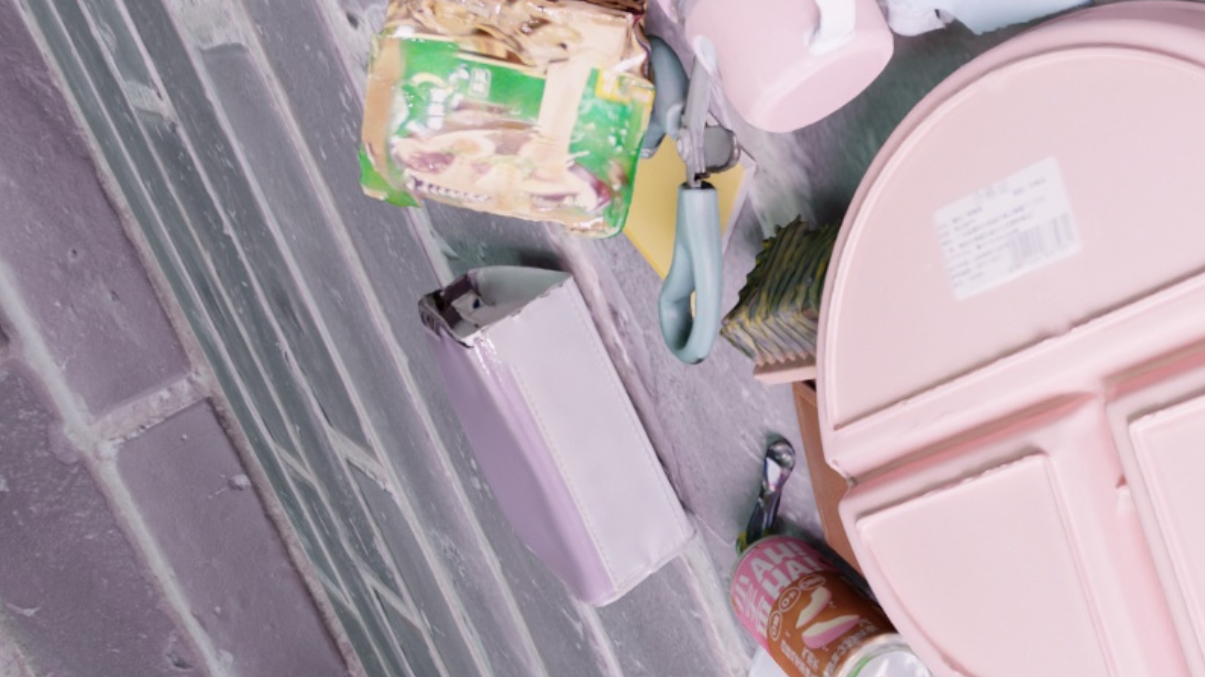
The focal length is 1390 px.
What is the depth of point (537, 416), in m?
0.845
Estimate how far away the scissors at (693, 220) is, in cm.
59.1
